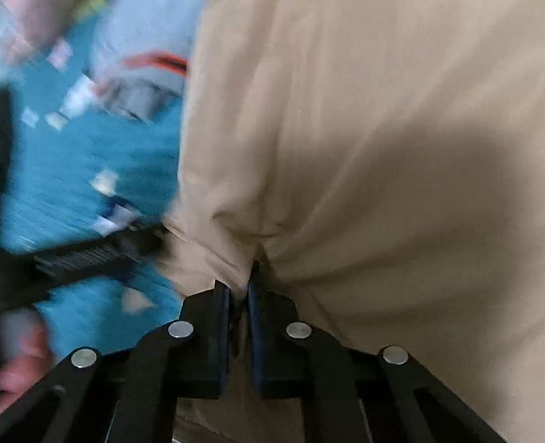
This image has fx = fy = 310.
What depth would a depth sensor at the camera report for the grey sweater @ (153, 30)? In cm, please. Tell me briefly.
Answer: Somewhere near 26.9 centimetres.
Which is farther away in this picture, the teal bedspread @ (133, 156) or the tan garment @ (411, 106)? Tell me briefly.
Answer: That's the teal bedspread.
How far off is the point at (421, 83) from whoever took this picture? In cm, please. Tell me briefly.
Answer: Around 11.5 centimetres.
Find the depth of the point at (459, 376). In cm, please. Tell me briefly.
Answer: Roughly 11.8 centimetres.
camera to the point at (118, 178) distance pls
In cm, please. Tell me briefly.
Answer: Estimated at 29.3 centimetres.
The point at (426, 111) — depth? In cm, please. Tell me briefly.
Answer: Its depth is about 11.6 centimetres.
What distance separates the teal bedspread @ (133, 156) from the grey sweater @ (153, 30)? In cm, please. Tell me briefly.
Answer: They're about 14.1 centimetres apart.
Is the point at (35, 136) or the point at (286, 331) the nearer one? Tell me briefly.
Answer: Should be the point at (286, 331).
